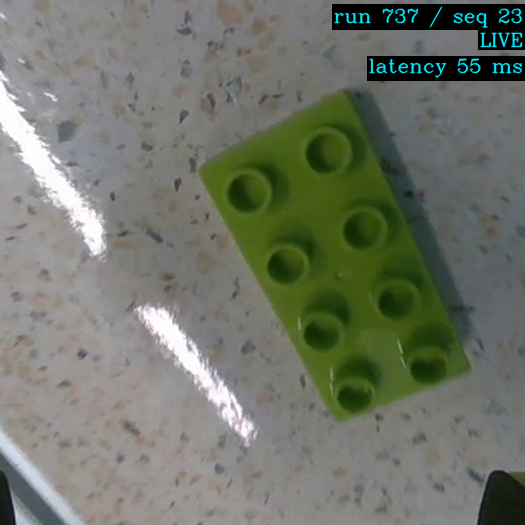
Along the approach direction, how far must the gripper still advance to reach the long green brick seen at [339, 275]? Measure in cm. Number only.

3.9

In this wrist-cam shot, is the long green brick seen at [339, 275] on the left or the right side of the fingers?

right

